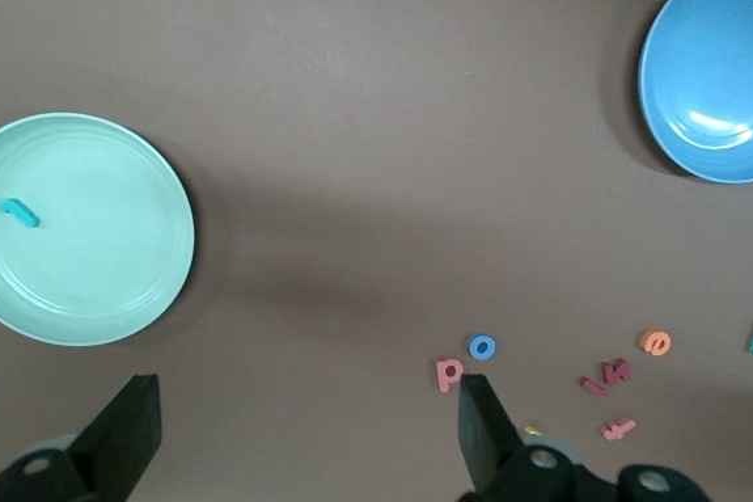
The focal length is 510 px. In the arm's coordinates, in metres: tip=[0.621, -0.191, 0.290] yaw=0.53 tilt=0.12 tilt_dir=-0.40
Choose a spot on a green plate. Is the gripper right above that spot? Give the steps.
Green plate: pixel (117, 265)
Where the gripper would land: (308, 203)
Gap right in the picture ~ -0.169 m
Gap up in the picture ~ -0.049 m
Picture right, in the arm's axes = (cos(yaw), sin(yaw)) = (cos(0.53), sin(0.53)) = (0.863, 0.506)
Picture up, in the arm's axes = (-sin(yaw), cos(yaw)) = (-0.506, 0.863)
Move = gap right * picture right + gap up * picture up = -0.169 * (0.863, 0.506) + (-0.049) * (-0.506, 0.863) = (-0.121, -0.128) m
New position = tip + move = (0.621, -0.191) + (-0.121, -0.128) = (0.500, -0.319) m
Length of the move = sqrt((-0.121)**2 + (-0.128)**2) = 0.176 m
Lined up (within 0.02 m)? 0.176 >= 0.02, so no
